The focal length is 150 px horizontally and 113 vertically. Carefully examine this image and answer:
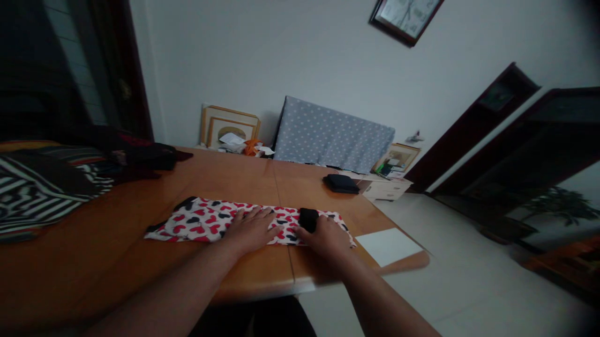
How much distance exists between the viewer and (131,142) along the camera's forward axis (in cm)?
49.1

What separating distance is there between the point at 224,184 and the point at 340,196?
49.5 centimetres

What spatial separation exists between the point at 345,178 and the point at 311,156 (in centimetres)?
89.7

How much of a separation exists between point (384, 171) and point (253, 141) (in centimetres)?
186.4

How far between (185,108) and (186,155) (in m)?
1.227

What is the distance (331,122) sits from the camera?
1.423 meters

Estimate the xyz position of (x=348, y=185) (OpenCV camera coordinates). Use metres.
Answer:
(0.229, 0.083, 0.733)

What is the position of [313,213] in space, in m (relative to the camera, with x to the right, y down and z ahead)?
(0.040, 0.172, 0.479)

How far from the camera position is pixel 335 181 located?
738 mm

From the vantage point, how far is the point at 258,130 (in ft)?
4.982

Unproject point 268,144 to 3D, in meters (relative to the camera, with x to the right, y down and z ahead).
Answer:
(-0.334, -0.386, 1.506)

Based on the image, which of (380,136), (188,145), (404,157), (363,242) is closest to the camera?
(363,242)

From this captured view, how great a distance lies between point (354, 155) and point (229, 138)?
1345 mm

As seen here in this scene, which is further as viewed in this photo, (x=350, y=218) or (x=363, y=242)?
(x=350, y=218)

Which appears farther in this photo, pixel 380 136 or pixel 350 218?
pixel 380 136

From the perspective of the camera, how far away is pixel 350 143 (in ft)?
5.269

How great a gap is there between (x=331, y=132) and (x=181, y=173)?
4.230ft

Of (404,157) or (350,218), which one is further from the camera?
(404,157)

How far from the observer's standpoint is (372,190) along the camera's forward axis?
201.4 cm

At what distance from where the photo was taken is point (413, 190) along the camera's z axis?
3.018m

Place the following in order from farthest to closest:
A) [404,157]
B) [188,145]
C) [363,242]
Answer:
[404,157], [188,145], [363,242]

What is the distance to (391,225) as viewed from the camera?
1.868 ft

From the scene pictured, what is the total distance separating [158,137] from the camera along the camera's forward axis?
1285 millimetres
